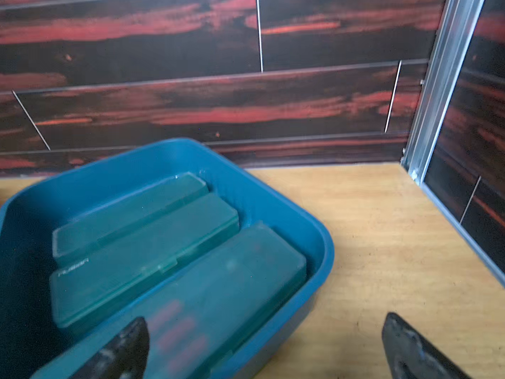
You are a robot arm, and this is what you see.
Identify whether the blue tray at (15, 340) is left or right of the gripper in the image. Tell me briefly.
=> Left for the blue tray at (15, 340).
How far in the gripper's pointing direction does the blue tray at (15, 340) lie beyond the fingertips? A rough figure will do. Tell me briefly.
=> Roughly 5 cm.
